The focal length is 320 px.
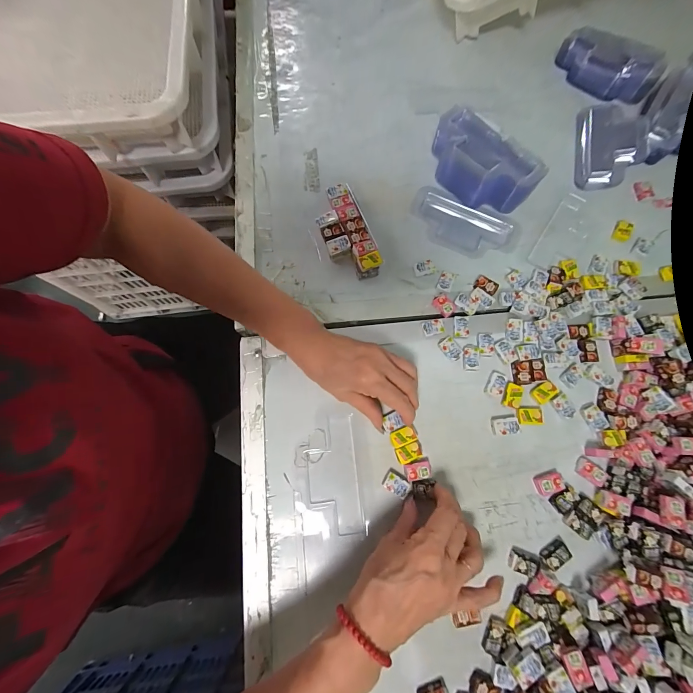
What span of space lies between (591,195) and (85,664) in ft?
5.044

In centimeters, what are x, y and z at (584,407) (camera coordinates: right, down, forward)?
(26.0, 6.7, 34.6)

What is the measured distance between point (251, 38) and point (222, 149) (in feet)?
0.536

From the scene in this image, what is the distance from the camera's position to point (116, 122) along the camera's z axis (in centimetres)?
35.6

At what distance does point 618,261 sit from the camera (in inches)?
15.56

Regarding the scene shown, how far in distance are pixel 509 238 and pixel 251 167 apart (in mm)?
355

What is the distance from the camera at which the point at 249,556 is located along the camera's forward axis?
308mm

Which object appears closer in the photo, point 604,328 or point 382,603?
point 382,603

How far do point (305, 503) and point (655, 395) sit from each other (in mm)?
383

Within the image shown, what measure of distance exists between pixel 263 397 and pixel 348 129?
0.398 meters

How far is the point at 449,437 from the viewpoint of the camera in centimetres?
33.9

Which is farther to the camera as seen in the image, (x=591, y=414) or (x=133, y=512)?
(x=591, y=414)

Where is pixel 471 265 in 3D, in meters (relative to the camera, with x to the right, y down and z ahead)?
(0.155, -0.101, 0.393)

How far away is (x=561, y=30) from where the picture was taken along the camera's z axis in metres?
0.521

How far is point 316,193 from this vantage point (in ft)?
1.388

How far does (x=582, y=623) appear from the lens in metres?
0.288

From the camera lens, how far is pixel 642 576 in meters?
0.281

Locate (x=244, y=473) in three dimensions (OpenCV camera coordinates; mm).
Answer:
(-105, 131, 326)

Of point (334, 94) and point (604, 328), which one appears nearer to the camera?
point (604, 328)

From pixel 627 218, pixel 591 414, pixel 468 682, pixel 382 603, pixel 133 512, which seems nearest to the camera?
pixel 382 603

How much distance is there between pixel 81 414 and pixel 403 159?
17.98 inches

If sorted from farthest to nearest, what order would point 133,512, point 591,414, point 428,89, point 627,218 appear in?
point 428,89, point 627,218, point 591,414, point 133,512

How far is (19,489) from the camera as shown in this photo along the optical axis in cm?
17.5
